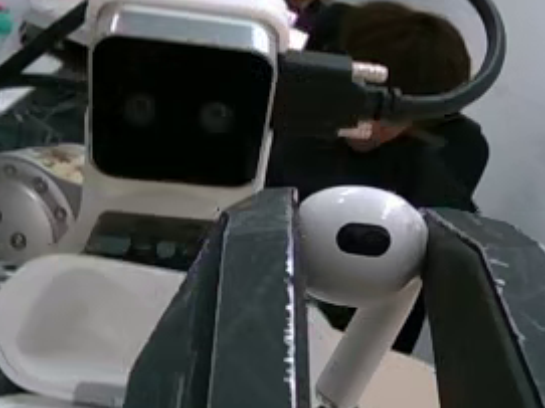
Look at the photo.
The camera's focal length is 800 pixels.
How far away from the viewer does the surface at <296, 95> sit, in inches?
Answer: 7.6 inches
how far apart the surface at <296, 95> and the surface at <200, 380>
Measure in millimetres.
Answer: 134 millimetres
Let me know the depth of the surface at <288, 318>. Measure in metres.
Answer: 0.069 metres
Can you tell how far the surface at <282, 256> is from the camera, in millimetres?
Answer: 78 millimetres
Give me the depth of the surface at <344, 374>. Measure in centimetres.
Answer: 13.5 centimetres
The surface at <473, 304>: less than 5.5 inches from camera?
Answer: yep
